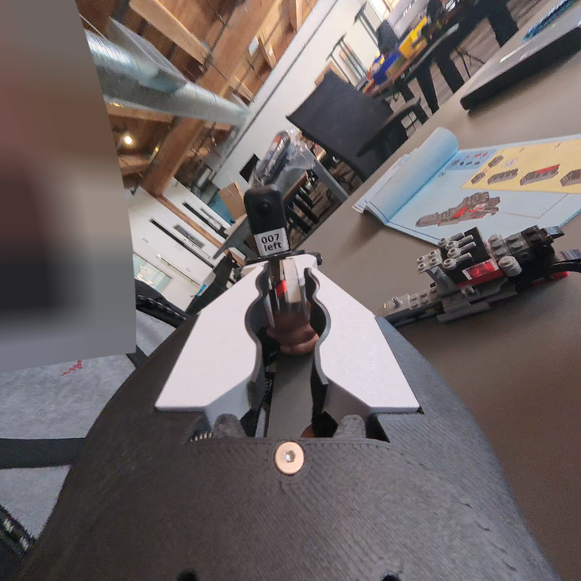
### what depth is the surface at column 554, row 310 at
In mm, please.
140

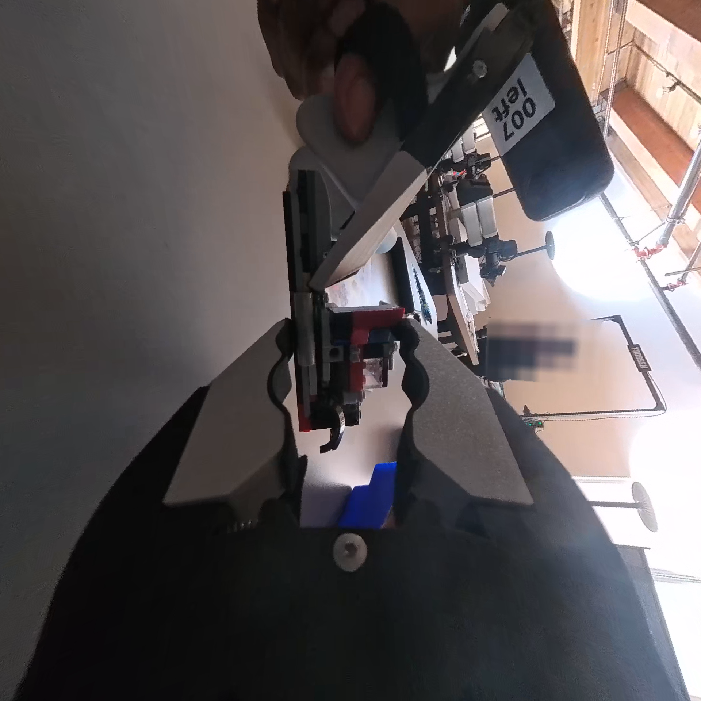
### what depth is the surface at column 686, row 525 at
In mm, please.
2608

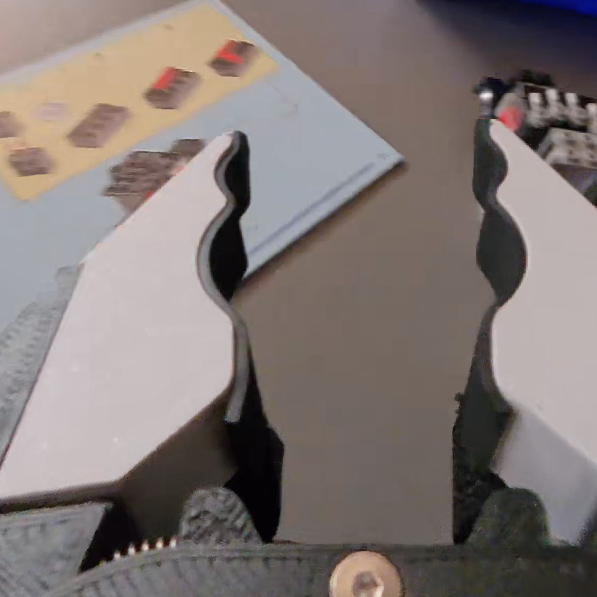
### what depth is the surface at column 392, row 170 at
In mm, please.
236

